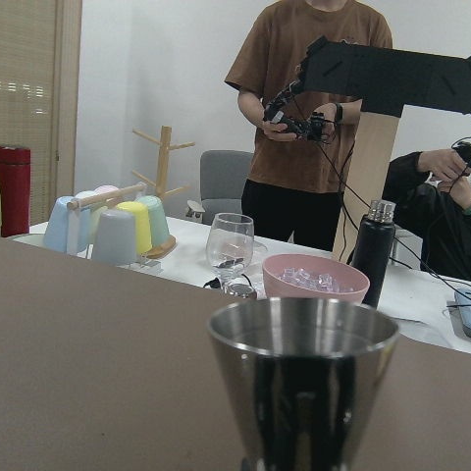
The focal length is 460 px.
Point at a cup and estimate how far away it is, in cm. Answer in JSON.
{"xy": [302, 362], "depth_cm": 18.0}
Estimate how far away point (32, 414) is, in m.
0.37
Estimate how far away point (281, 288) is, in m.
0.77
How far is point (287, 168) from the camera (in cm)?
154.9
